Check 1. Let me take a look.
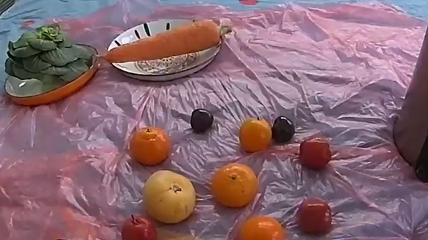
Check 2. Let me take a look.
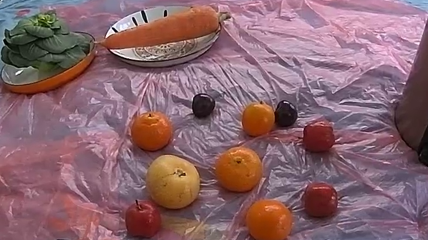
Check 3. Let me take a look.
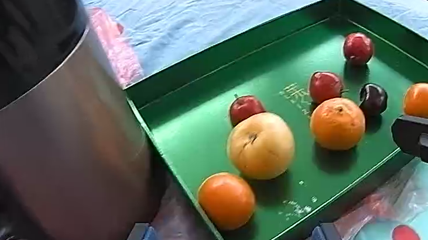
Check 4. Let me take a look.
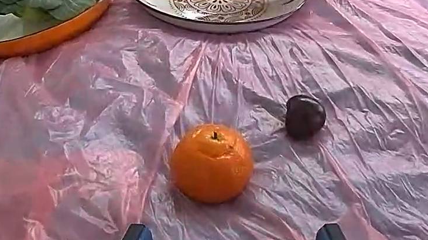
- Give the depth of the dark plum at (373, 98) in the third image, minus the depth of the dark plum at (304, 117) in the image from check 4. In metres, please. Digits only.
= 0.072
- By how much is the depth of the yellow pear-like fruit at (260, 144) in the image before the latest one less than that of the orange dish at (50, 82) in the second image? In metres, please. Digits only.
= 0.217
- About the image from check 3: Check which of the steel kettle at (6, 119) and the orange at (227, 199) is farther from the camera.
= orange
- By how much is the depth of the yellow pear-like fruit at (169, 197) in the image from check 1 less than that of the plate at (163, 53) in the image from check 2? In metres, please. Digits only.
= 0.221
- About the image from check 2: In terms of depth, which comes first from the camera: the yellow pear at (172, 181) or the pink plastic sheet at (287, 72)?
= yellow pear
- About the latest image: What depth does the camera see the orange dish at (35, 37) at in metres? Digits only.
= 0.275
